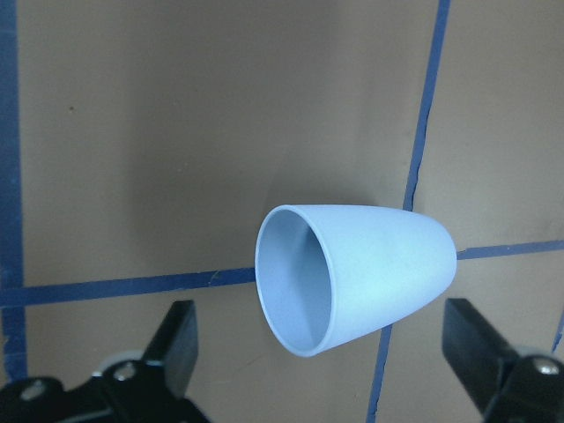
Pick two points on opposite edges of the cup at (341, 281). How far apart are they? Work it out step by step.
Real span ≈ 11.1 cm
Endpoints: (256, 281), (451, 281)
Span in the image = 451 - 256 = 195 px
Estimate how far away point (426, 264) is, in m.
0.215
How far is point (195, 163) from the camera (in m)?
0.189
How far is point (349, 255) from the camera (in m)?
0.182
